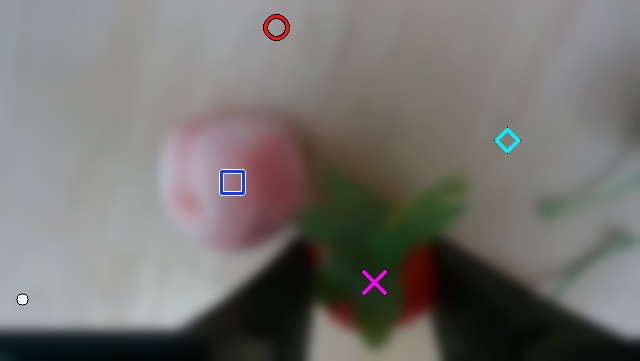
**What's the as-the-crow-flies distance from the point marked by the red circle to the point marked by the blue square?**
1.6 in

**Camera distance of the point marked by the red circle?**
3.8 in

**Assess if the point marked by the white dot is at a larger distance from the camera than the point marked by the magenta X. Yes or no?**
Yes

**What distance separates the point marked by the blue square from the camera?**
3.3 in

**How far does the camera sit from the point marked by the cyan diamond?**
4.0 in

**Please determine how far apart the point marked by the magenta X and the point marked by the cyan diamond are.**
2.0 in

